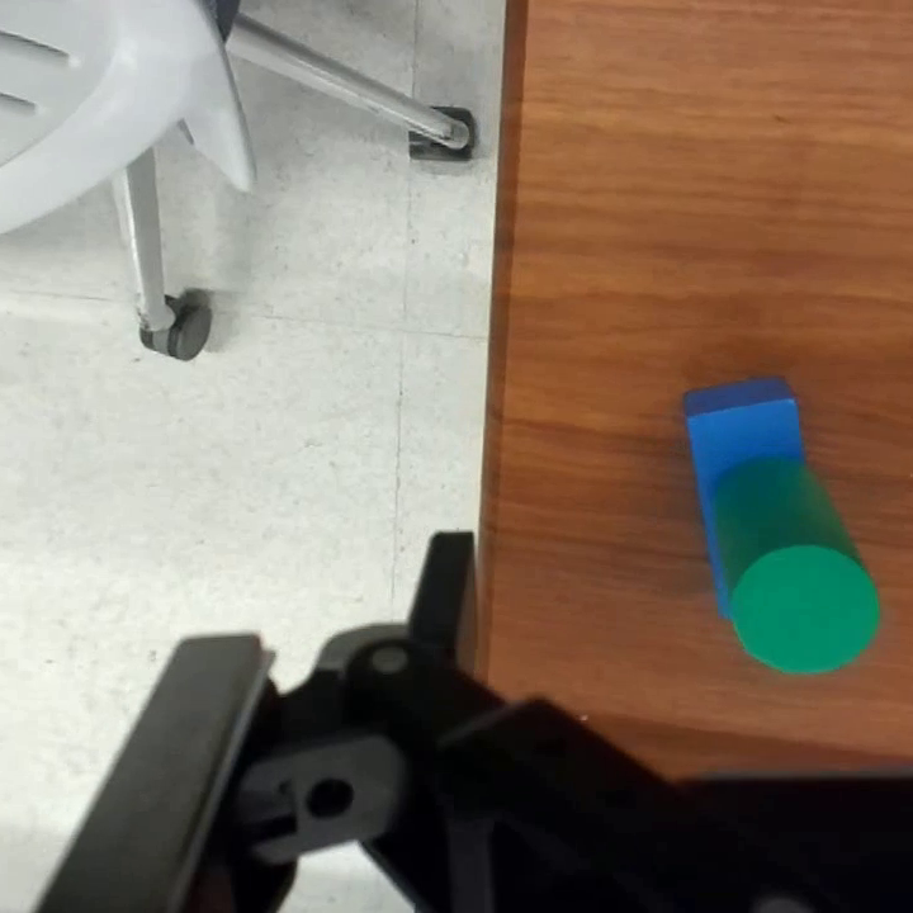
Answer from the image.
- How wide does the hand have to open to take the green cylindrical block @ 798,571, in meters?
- Around 0.027 m
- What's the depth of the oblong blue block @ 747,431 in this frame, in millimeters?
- Around 238 mm
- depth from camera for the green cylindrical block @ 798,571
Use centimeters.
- Around 18.2 cm
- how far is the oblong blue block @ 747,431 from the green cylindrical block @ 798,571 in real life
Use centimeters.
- Around 6.3 cm
